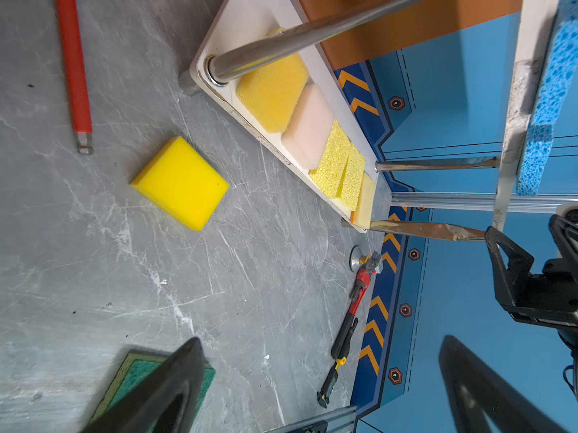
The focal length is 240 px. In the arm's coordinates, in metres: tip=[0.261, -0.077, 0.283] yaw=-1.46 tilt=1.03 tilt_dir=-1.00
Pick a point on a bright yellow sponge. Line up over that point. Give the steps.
Bright yellow sponge: pixel (327, 175)
Where the gripper would land: (93, 254)
Error right in the image ≈ 0.304 m
Error up in the image ≈ 0.088 m
Image right, in the arm's axes = (cos(yaw), sin(yaw)) = (cos(-1.46), sin(-1.46)) = (0.111, -0.994)
Image up, in the arm's axes = (-sin(yaw), cos(yaw)) = (0.994, 0.111)
Move = error right × image right + error up × image up = 0.304 × (0.111, -0.994) + 0.088 × (0.994, 0.111) = (0.121, -0.292) m
Goal = tip + move = (0.261, -0.077) + (0.121, -0.292) = (0.382, -0.369) m
Length of the move = √(0.121² + (-0.292)²) = 0.316 m
Lined up already (within 0.02 m)? 0.316 ≥ 0.02, so no
